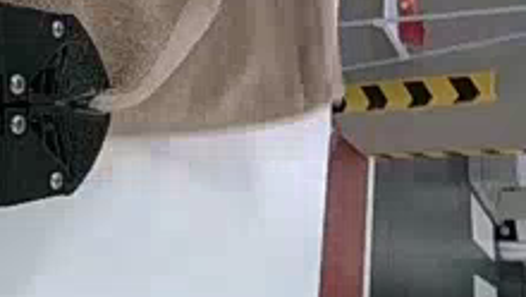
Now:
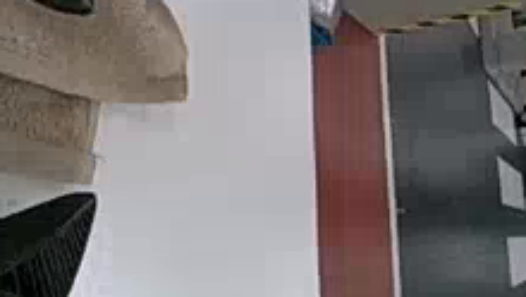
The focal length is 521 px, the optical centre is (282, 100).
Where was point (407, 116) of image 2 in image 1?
[389, 237]
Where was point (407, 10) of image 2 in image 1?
[401, 143]
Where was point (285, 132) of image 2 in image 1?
out of view
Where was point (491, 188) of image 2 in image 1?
out of view
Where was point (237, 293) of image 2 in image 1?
out of view
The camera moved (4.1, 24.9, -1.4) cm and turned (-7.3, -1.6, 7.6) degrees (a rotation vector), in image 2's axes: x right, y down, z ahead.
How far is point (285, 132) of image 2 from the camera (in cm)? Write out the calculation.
Match in image 1: out of view, so can't triangulate
Depth ≈ 41.2 cm
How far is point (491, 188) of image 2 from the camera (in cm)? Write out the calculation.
Match in image 1: out of view, so can't triangulate
Depth ≈ 553.0 cm
